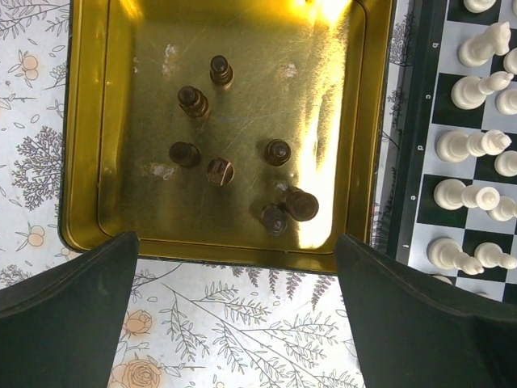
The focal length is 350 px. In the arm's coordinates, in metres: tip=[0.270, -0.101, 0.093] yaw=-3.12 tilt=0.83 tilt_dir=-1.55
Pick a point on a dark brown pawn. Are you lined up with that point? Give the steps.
Dark brown pawn: at (277, 149)
Where the gripper would land, going straight down: (239, 220)
Error right in the image ~ 0.021 m
Error up in the image ~ 0.044 m
Image right, in the arm's axes = (cos(yaw), sin(yaw)) = (cos(-3.12), sin(-3.12)) = (-1.000, -0.022)
Image up, in the arm's axes = (-sin(yaw), cos(yaw)) = (0.022, -1.000)
Move = error right * image right + error up * image up = 0.021 * (-1.000, -0.022) + 0.044 * (0.022, -1.000) = (-0.020, -0.044) m
Target = tip + move = (0.270, -0.101) + (-0.020, -0.044) = (0.250, -0.145) m
Length of the move = sqrt((-0.020)**2 + (-0.044)**2) = 0.048 m
Lined up (within 0.02 m)? 0.048 >= 0.02, so no
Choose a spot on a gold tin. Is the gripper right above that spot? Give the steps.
Gold tin: at (304, 48)
Where the gripper would land, going straight down: (239, 220)
Error right in the image ~ 0.042 m
Error up in the image ~ 0.113 m
Image right, in the arm's axes = (cos(yaw), sin(yaw)) = (cos(-3.12), sin(-3.12)) = (-1.000, -0.022)
Image up, in the arm's axes = (-sin(yaw), cos(yaw)) = (0.022, -1.000)
Move = error right * image right + error up * image up = 0.042 * (-1.000, -0.022) + 0.113 * (0.022, -1.000) = (-0.040, -0.114) m
Target = tip + move = (0.270, -0.101) + (-0.040, -0.114) = (0.230, -0.215) m
Length of the move = sqrt((-0.040)**2 + (-0.114)**2) = 0.121 m
Lined up (within 0.02 m)? 0.121 >= 0.02, so no
